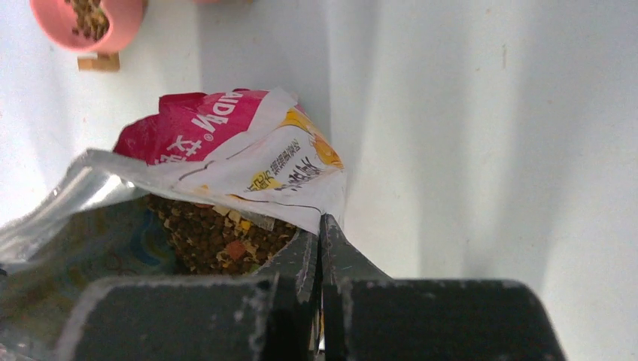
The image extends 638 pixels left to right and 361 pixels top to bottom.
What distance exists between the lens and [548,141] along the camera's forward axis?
1.176 ft

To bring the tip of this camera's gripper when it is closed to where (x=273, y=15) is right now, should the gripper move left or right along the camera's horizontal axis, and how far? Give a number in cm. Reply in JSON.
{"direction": "left", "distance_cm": 5.8}

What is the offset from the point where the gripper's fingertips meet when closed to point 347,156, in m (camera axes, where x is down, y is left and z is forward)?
(-0.049, -0.032, 0.256)

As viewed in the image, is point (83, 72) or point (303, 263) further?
point (83, 72)

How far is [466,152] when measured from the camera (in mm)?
378

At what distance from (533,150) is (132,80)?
0.517 metres

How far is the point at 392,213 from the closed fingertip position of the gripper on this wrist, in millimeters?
276

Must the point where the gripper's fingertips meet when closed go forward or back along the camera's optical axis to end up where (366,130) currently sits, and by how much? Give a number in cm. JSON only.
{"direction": "forward", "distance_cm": 24.5}

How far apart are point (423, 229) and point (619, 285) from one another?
231mm

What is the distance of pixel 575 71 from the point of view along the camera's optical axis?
0.340 metres

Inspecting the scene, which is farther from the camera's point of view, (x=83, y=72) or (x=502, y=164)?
(x=83, y=72)

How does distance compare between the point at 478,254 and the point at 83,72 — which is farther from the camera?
the point at 83,72

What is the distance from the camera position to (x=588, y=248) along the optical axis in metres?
0.373

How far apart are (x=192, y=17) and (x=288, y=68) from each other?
14.3cm

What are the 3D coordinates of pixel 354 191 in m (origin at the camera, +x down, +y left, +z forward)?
(0.012, -0.042, 0.413)

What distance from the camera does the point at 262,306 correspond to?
33mm

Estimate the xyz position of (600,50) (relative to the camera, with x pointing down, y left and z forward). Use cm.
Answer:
(-13.7, -28.9, 33.2)

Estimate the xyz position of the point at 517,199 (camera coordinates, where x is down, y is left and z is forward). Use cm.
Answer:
(2.1, -22.9, 37.7)

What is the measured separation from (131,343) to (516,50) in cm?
42.1

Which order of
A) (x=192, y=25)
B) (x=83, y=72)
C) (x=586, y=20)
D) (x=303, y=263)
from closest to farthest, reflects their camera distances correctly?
1. (x=303, y=263)
2. (x=586, y=20)
3. (x=192, y=25)
4. (x=83, y=72)

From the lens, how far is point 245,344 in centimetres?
3.0

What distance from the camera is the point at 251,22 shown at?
0.395 meters

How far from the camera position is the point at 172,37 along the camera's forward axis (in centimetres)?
41.9

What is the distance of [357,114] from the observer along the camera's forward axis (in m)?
0.393

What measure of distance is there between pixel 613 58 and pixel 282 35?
1.173ft

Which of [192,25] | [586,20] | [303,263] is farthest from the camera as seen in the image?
[192,25]

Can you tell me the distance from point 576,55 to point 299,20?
30.4cm
